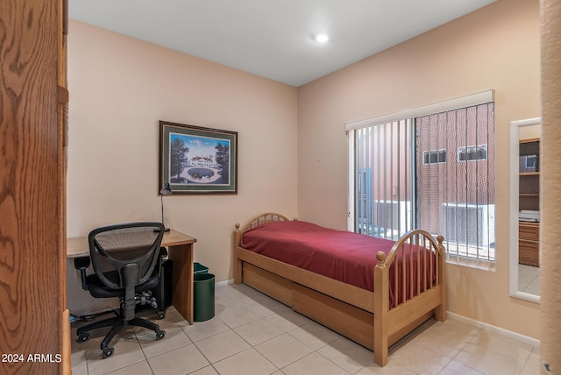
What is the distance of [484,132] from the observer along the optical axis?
2441 millimetres

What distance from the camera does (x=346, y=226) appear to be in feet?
11.8

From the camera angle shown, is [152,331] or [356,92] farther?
[356,92]

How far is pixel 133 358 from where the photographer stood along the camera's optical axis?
202 centimetres

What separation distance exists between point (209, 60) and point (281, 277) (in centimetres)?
269

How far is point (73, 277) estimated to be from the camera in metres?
2.57

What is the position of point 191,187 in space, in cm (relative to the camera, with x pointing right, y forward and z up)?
(-103, 324, 1)

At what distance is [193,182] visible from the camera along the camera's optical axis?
326 cm

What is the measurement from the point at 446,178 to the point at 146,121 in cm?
309

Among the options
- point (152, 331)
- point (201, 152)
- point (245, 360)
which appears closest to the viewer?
point (245, 360)

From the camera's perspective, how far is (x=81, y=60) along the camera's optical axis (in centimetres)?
259

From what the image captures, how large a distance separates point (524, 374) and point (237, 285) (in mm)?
2736

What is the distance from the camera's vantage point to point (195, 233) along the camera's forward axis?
3295 mm

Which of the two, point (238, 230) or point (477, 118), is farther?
point (238, 230)

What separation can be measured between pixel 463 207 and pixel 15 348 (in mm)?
2988

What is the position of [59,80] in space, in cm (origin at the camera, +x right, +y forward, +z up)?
(-48, 60, 23)

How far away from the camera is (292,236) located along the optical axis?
3.11 meters

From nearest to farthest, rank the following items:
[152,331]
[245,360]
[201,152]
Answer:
[245,360] → [152,331] → [201,152]

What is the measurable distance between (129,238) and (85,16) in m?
2.05

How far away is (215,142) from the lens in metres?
3.42

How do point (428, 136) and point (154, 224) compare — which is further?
point (428, 136)

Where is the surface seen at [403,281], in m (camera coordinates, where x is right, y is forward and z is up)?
(0.94, 2.12, -0.72)

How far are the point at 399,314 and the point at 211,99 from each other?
3002 millimetres
